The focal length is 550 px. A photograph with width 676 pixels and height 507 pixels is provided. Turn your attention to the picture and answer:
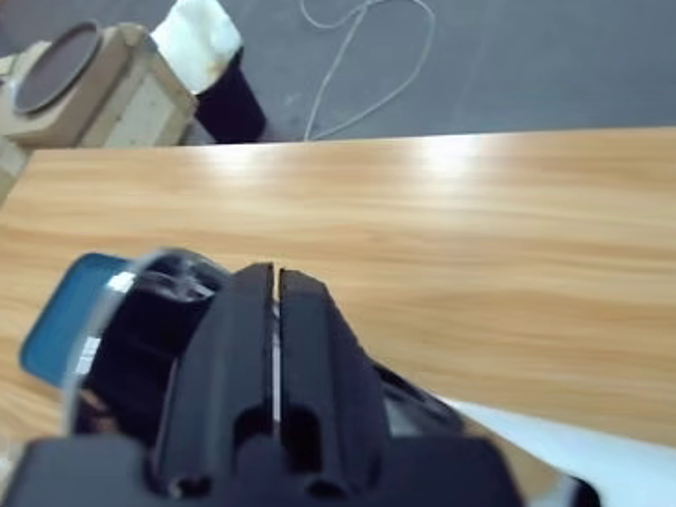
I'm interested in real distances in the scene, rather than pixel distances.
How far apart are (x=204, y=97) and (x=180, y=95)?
0.569 feet

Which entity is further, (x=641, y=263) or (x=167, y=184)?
(x=167, y=184)

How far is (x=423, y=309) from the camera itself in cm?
46.8

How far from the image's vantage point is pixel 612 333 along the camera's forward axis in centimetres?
40.8

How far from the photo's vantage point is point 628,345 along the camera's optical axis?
401 millimetres

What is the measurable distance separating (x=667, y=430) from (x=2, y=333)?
0.698 meters

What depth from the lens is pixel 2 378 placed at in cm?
61.0

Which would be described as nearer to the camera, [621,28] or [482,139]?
[482,139]

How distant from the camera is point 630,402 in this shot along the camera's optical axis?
0.380m

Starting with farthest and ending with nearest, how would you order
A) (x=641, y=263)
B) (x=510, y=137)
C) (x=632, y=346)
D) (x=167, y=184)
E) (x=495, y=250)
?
(x=167, y=184)
(x=510, y=137)
(x=495, y=250)
(x=641, y=263)
(x=632, y=346)

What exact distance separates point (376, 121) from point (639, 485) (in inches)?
62.15

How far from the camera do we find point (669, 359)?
387 mm

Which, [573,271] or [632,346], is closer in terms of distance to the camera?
[632,346]

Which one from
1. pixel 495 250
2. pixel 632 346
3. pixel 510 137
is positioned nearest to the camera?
pixel 632 346

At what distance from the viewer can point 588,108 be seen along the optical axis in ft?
4.736

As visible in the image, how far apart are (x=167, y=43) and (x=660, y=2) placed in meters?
1.256

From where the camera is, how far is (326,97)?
1828 millimetres

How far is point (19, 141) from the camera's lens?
1160 mm

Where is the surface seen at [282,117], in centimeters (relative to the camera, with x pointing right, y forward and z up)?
(-18.6, 185.9, 44.7)

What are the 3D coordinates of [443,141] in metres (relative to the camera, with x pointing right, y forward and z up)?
(0.099, 0.559, 0.106)

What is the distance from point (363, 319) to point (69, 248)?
43.7 centimetres

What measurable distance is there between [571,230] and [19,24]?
150.18 inches

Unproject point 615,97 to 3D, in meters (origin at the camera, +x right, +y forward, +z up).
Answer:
(0.642, 1.432, 0.361)
